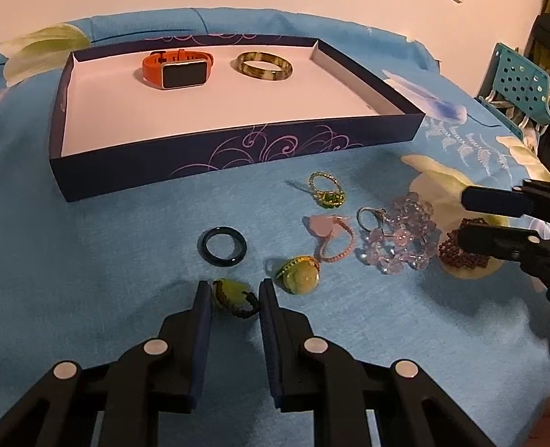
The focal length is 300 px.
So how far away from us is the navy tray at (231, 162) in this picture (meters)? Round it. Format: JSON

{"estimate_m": 0.18}

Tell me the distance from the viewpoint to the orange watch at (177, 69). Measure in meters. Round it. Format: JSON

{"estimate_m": 0.22}

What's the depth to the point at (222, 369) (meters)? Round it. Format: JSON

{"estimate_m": 0.11}

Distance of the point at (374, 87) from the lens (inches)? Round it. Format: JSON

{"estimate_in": 11}

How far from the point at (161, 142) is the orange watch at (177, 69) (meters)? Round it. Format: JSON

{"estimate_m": 0.12}

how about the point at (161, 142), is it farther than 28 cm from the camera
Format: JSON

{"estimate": false}

